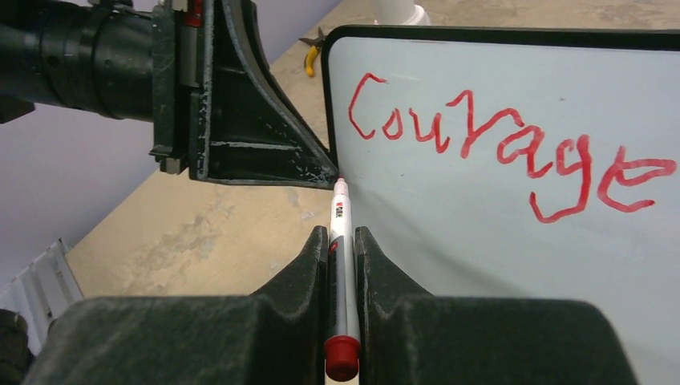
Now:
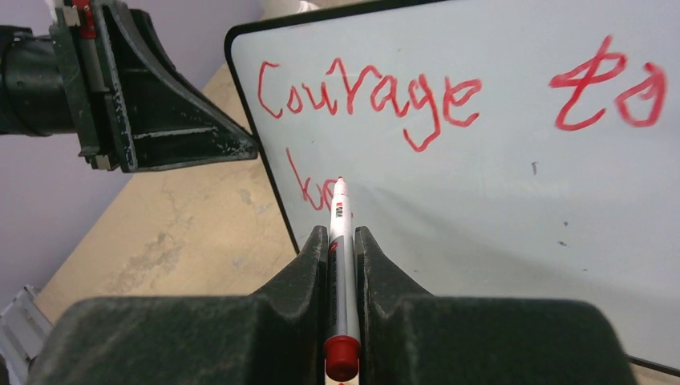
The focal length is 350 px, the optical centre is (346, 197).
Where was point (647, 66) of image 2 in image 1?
out of view
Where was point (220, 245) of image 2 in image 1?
[257, 245]
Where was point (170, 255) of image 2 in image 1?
[204, 242]
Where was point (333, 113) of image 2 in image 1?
[440, 151]
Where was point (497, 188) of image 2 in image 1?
[643, 293]
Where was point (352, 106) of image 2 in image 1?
[469, 149]
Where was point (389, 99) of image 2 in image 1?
[524, 153]
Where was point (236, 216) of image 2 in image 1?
[280, 217]
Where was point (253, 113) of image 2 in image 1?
[337, 127]
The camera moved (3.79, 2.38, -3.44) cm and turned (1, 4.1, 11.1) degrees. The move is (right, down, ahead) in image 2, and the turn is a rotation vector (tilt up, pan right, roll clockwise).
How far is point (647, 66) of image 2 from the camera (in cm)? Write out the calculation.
Match in image 1: out of view, so can't triangulate
Depth ≈ 12.8 cm
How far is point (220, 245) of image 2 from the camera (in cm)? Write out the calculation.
Match in image 1: (257, 245)
Lens distortion: small
Without the rotation = (257, 245) rotated by (-1, -4.1, -11.1) degrees = (242, 271)
Disparity in y = 271 - 245 = 26 px
Pixels from centre = 271 - 197 = 74 px
Depth = (focal length * move down - pixels from centre * move ahead) / disparity = (350 * 2.38 - 74 * (-3.44)) / 26 = (833 - (-254.56)) / 26 = 1087.56 / 26 = 41.8 cm
